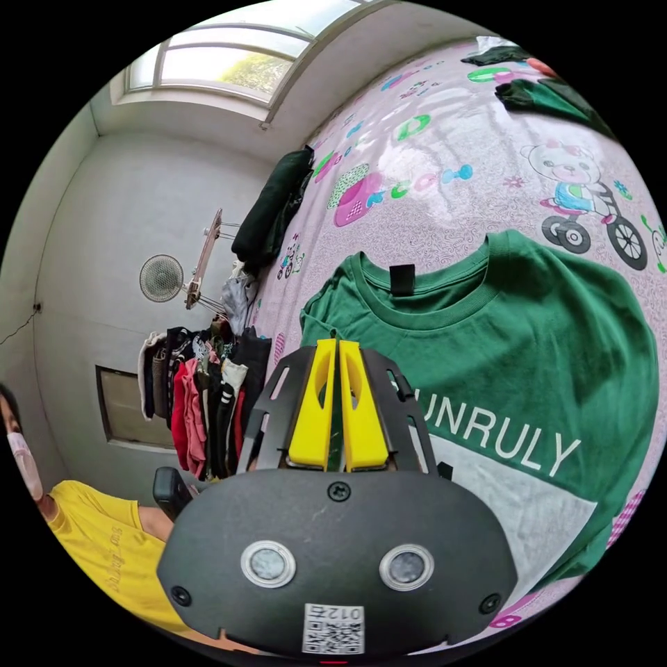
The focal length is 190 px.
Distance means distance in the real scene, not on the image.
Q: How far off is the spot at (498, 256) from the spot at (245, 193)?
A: about 2.92 m
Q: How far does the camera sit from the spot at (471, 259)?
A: about 0.19 m
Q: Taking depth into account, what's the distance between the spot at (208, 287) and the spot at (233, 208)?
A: about 1.17 m
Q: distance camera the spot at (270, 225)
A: about 0.88 m
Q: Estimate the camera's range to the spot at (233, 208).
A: about 1.99 m
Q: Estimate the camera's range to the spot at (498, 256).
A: about 0.15 m
